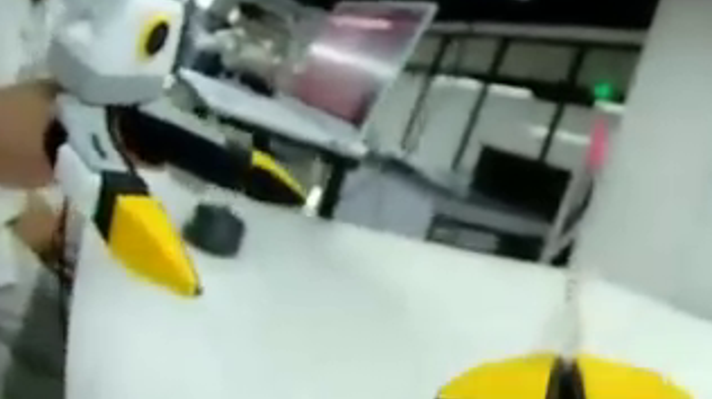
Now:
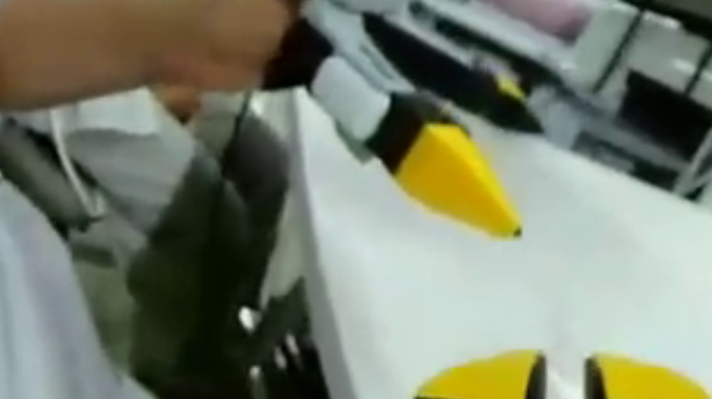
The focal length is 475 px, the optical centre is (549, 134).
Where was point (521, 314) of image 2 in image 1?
[254, 385]
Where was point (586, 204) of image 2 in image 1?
[388, 281]
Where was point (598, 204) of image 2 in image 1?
[404, 280]
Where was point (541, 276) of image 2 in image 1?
[295, 351]
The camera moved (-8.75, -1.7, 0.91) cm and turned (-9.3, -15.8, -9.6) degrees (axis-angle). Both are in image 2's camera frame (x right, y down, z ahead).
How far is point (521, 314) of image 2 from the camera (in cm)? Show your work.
Match in image 1: (254, 385)
Lens distortion: too large to triangulate
Estimated depth ~ 20.7 cm
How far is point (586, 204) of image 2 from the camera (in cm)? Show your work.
Match in image 1: (388, 281)
Lens distortion: too large to triangulate
Estimated depth ~ 47.6 cm
